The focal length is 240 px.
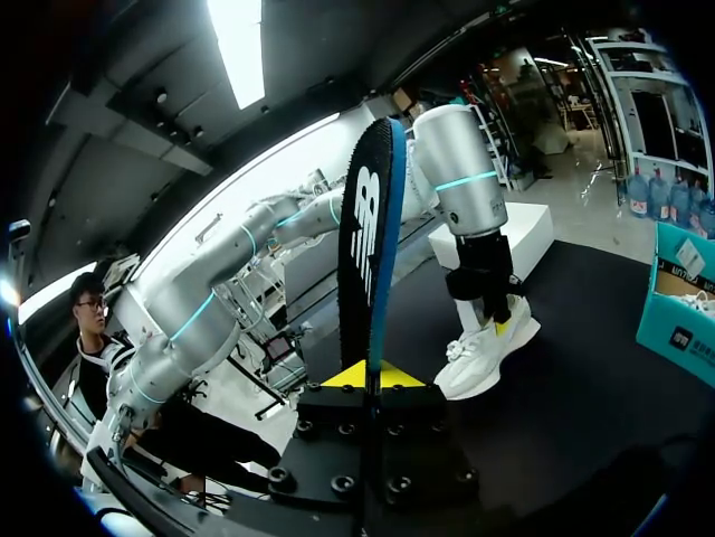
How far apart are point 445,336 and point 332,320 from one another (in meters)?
0.560

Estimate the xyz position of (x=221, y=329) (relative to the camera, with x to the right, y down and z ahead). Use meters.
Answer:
(-0.234, 0.083, 0.299)

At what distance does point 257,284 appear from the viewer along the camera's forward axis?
4.041m

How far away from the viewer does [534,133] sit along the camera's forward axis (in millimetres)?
3465

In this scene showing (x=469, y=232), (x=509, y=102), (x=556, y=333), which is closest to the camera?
(x=469, y=232)

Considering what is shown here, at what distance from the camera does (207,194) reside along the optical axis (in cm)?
358.0

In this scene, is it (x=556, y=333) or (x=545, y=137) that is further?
(x=545, y=137)

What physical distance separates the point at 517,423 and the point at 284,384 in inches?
77.63

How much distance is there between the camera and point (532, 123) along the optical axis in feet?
11.273

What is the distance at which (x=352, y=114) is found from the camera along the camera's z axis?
424.6cm

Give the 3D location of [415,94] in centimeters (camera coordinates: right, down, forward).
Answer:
(80.8, -359.4, 361.0)

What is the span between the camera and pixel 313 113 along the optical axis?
3896 millimetres

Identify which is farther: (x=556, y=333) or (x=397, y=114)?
(x=397, y=114)

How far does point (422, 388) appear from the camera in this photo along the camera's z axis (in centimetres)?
8.5

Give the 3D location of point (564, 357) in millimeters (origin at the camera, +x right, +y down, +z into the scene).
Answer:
(424, 183, 372)

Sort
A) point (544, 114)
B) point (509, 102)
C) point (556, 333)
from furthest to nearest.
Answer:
point (544, 114) > point (509, 102) > point (556, 333)

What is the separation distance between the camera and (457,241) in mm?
345

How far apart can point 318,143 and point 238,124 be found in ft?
5.756

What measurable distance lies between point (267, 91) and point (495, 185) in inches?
173.97

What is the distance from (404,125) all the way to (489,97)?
2.517 meters

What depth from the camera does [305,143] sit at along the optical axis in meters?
4.125

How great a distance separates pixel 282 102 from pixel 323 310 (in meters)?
4.626
